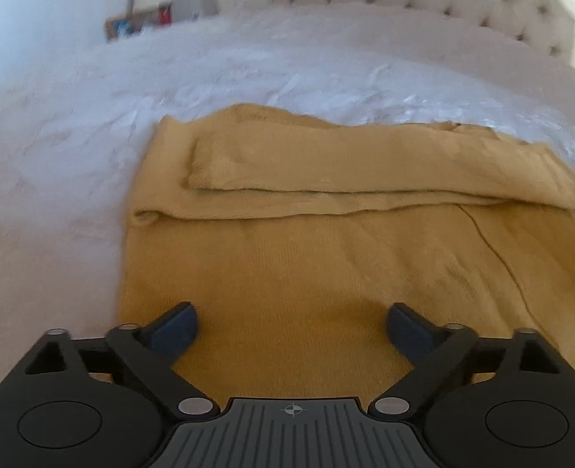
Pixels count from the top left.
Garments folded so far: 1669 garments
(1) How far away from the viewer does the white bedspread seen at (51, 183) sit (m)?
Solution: 0.215
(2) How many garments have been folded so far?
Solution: So far, 1669 garments have been folded.
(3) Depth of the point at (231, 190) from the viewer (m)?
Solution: 0.204
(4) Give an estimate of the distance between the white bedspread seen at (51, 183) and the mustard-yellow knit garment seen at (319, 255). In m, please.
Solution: 0.217
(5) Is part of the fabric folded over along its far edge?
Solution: Yes, it's folded over there.
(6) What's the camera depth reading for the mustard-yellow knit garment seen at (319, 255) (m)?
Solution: 0.162
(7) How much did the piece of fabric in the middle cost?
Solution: Can't tell from the photo.
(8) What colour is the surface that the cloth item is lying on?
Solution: The surface under the cloth item is a pale greyish white.
